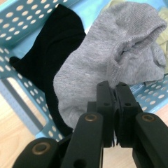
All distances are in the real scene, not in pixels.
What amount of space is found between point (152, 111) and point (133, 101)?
130 mm

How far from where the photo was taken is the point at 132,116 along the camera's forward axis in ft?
0.254

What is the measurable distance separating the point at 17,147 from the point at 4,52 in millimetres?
166

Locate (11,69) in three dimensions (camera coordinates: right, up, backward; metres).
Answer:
(-0.100, 0.020, -0.219)

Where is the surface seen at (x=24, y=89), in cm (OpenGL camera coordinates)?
(-8.3, -0.7, -22.0)

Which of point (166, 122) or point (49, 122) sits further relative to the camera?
point (166, 122)

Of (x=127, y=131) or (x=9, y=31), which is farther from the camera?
(x=9, y=31)

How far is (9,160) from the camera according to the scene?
0.281m

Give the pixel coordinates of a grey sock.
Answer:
[113, 52]

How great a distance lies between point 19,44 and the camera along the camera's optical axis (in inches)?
10.18

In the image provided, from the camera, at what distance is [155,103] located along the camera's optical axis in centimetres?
20.1

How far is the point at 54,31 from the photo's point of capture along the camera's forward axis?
246mm

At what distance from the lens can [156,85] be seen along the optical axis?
0.790 feet

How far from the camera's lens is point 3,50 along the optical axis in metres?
0.232

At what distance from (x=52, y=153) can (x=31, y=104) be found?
0.233m

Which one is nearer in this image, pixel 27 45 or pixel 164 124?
pixel 164 124

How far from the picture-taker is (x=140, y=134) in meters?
0.064
